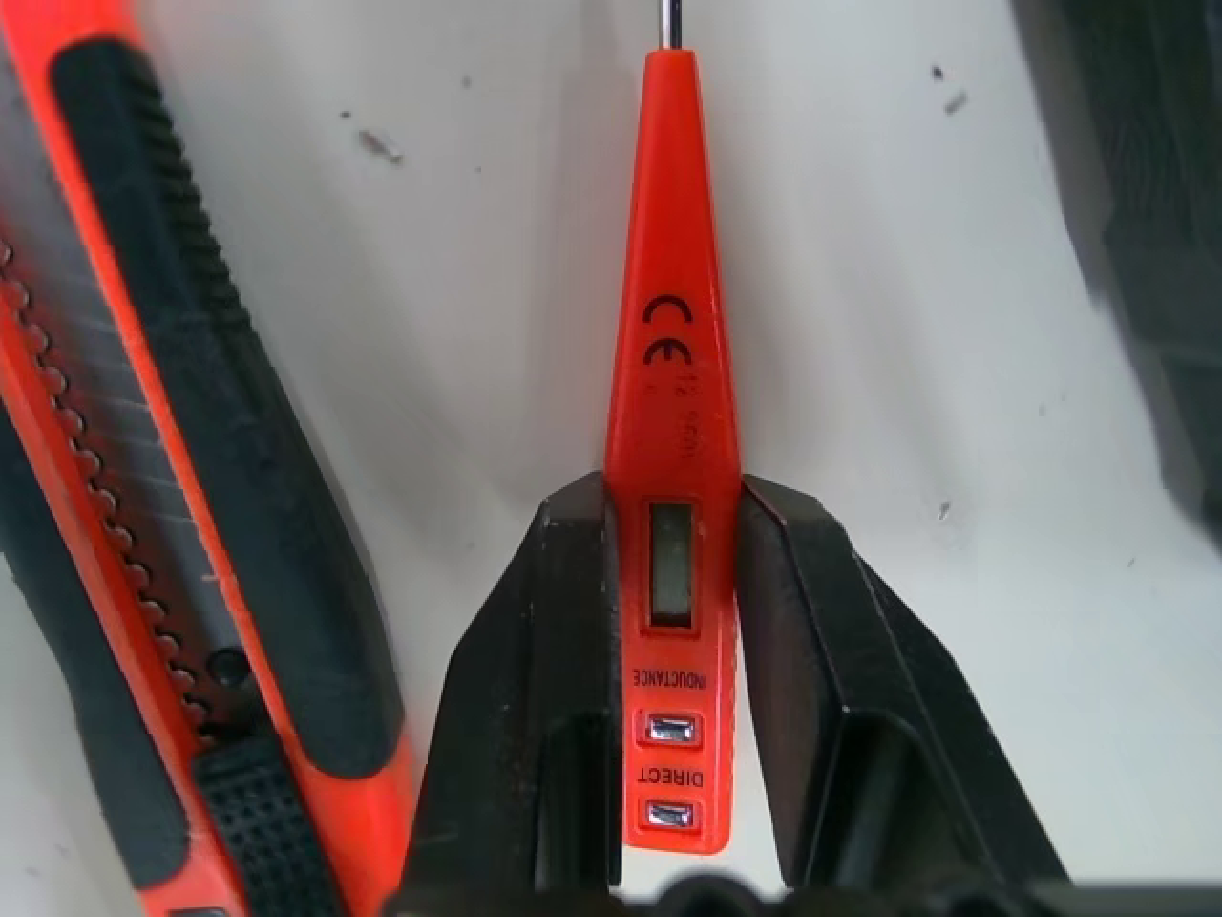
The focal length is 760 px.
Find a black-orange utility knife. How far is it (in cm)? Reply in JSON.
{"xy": [174, 480], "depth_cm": 9.0}
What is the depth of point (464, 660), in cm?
6.8
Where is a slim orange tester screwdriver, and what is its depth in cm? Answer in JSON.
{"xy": [671, 381], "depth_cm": 8.9}
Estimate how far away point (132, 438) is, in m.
0.089
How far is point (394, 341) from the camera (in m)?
0.094
